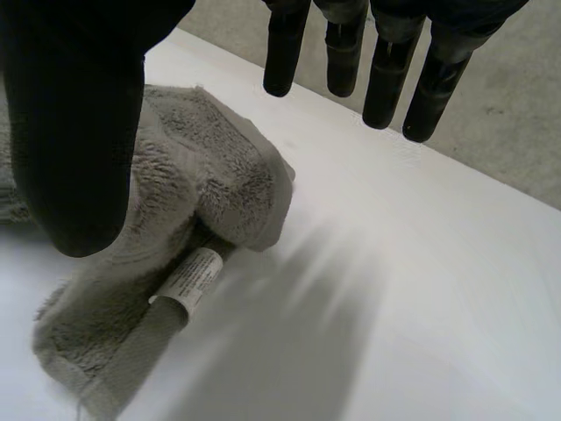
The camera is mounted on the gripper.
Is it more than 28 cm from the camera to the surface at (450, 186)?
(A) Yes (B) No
A
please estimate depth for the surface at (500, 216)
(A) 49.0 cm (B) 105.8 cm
A
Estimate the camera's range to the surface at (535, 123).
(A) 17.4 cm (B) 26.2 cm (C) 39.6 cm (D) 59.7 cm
D
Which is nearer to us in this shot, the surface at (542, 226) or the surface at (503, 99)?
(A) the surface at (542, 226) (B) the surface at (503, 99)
A
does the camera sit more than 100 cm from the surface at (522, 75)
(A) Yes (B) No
B
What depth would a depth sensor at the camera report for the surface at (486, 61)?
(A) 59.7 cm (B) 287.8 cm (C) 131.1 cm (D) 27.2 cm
A
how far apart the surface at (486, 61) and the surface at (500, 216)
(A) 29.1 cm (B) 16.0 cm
A
